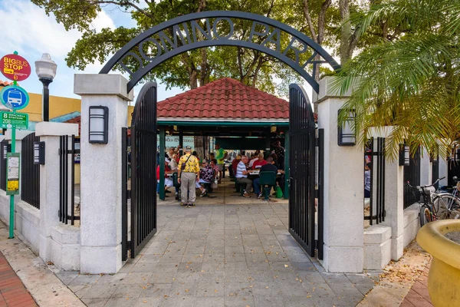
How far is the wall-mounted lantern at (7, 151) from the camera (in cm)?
678.9
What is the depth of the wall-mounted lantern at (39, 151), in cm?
440.2
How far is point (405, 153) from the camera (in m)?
4.492
